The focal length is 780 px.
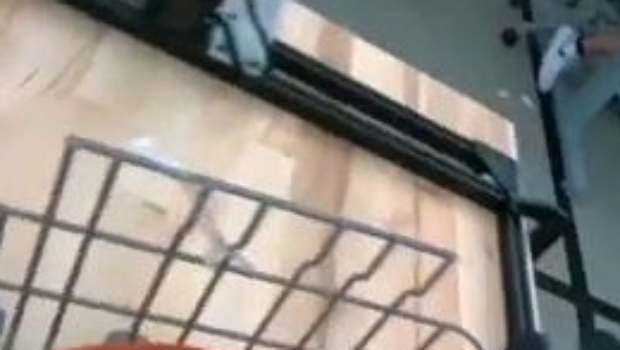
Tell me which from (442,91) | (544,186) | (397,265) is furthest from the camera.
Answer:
(544,186)

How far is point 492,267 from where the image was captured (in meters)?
0.74

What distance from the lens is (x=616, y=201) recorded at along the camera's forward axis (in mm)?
2643

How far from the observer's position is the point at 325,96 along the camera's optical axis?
2.521ft

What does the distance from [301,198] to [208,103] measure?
0.12 meters

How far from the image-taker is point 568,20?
10.948 ft

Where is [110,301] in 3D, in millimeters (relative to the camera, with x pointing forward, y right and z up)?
(535, -125, -83)

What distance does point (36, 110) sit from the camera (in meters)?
0.61

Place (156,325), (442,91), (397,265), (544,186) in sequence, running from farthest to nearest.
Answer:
(544,186) > (442,91) > (397,265) > (156,325)

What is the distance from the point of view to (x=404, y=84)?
2.863ft

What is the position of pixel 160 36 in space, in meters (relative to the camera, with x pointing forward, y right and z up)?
(0.713, -0.121, 0.117)

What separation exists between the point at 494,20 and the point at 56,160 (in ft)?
9.04

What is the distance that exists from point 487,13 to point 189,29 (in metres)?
2.61

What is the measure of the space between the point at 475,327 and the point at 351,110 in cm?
24.9

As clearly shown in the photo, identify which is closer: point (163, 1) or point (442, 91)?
point (163, 1)

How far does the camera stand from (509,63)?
115.00 inches

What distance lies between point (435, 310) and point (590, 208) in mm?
2048

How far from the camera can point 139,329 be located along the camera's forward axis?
20.84 inches

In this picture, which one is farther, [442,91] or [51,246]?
[442,91]

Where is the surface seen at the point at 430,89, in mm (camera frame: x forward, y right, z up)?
(893, 141, 99)

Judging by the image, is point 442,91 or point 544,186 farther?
point 544,186

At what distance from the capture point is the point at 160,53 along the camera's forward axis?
0.72 metres

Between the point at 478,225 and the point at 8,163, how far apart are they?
0.42m
